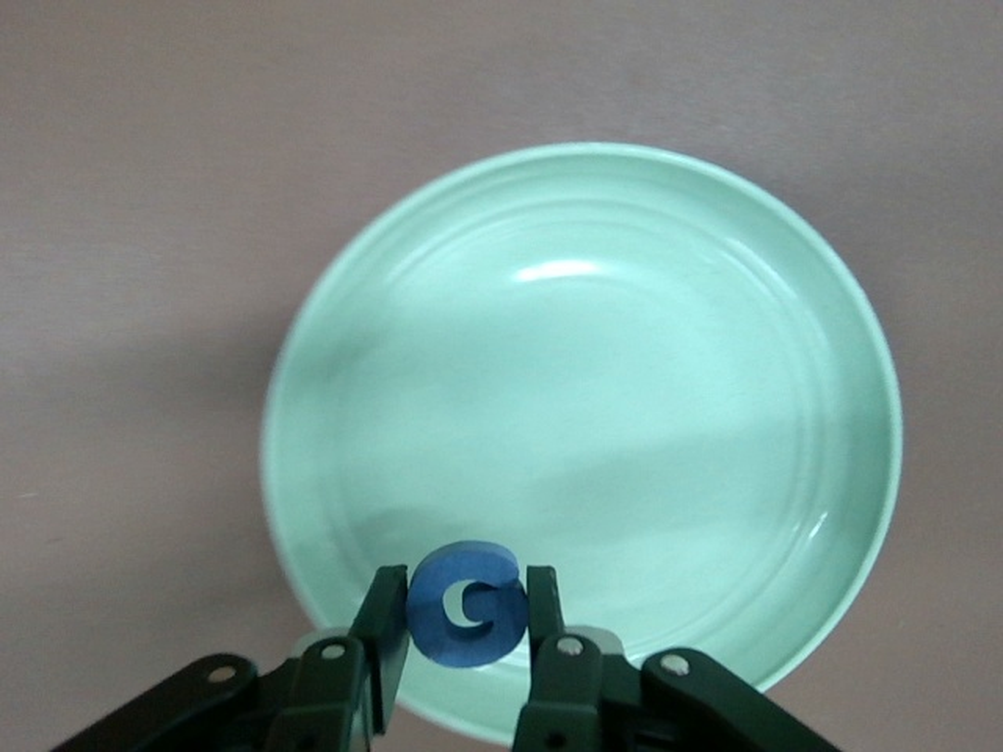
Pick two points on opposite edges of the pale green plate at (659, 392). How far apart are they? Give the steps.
Real span: about 19.1 cm
Edge pixels: (280, 358), (902, 447)
Apparent span = sqrt((902 - 280)^2 + (447 - 358)^2) = 628 px
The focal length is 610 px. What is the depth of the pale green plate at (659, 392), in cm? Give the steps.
Distance = focal length * real span / apparent span = 610 * 19.1 / 628 = 18.6 cm
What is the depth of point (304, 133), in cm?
19.4
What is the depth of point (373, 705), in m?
0.12
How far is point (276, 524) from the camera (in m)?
0.19
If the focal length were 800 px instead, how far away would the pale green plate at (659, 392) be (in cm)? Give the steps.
Distance = focal length * real span / apparent span = 800 * 19.1 / 628 = 24.3 cm
